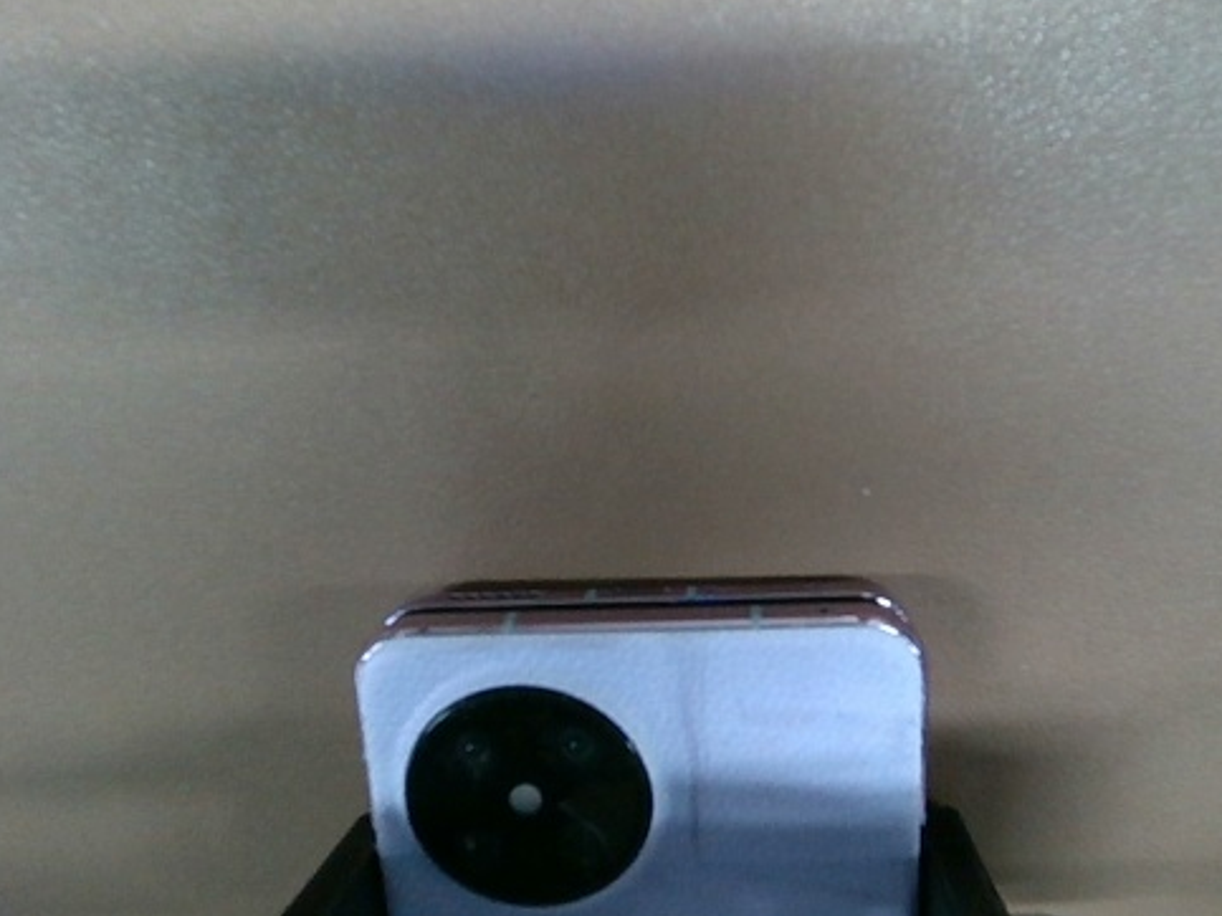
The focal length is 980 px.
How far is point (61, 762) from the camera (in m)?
0.152
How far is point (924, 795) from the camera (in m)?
0.128
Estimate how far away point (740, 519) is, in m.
0.133
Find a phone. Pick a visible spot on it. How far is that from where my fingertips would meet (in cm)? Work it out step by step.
Where the fingertips would meet: at (660, 838), depth ≈ 16.4 cm
Phone: at (648, 788), depth ≈ 12.2 cm
Forward = object depth - fingertip depth = 12.2 - 16.4 = -4.2 cm
Right of the fingertips ≈ 0.1 cm
Down from the fingertips ≈ -2.2 cm
Total distance = √(forward² + right² + down²) = √((-4.2)² + 0.1² + (-2.2)²) = 4.7 cm
